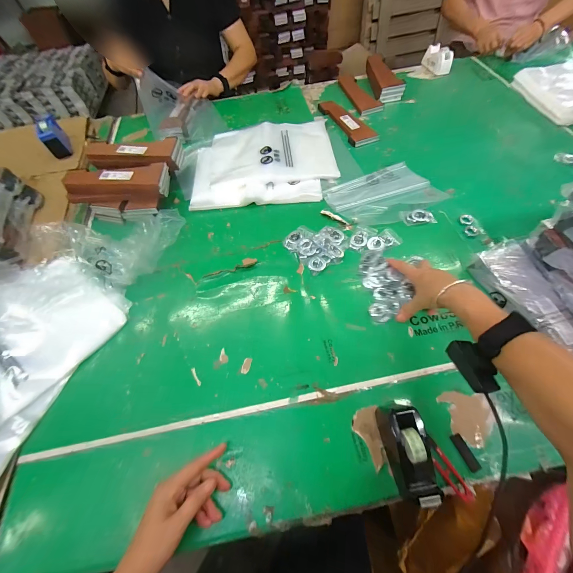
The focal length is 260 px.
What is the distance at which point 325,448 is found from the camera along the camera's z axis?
39.4 cm

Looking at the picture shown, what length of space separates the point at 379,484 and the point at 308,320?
26.7cm

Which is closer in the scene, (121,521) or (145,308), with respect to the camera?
(121,521)

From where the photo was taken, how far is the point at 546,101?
2.439 ft

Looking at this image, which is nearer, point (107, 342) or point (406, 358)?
point (406, 358)

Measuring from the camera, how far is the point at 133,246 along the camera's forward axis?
0.54m

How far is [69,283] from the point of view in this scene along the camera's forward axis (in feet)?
1.77

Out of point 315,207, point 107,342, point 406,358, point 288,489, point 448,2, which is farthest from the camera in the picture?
point 448,2

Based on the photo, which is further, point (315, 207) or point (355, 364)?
point (315, 207)

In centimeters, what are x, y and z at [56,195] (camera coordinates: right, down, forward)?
(-63.2, -24.9, 70.4)

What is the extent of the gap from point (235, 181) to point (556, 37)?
115.8cm

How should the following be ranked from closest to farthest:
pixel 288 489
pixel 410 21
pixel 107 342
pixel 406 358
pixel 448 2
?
pixel 288 489
pixel 406 358
pixel 107 342
pixel 448 2
pixel 410 21

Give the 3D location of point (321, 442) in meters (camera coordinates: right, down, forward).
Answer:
(0.054, 0.243, 0.398)

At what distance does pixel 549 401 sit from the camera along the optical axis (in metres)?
0.25

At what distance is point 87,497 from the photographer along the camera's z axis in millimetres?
389

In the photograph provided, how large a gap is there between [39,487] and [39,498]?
0.048ft

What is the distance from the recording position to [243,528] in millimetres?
351

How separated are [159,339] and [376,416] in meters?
0.41

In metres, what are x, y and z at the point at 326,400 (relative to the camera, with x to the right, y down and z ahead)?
(0.067, 0.188, 0.425)

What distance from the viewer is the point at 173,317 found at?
51.2cm

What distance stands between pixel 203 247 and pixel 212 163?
26.8cm

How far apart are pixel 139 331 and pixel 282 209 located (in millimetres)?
414

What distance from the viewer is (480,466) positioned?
0.37 meters
